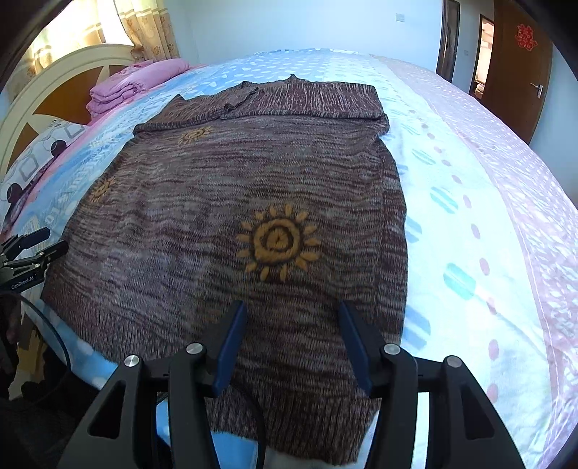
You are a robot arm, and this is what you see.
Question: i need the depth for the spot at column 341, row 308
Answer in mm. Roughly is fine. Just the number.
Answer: 108

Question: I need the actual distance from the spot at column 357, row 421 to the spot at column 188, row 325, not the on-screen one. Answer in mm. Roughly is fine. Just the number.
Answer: 112

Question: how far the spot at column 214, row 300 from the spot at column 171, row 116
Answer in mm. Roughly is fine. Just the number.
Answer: 393

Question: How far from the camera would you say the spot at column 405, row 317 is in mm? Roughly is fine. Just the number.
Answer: 115

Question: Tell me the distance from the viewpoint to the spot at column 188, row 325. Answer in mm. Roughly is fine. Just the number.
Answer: 118

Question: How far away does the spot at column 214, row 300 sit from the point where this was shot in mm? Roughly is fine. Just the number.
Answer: 125

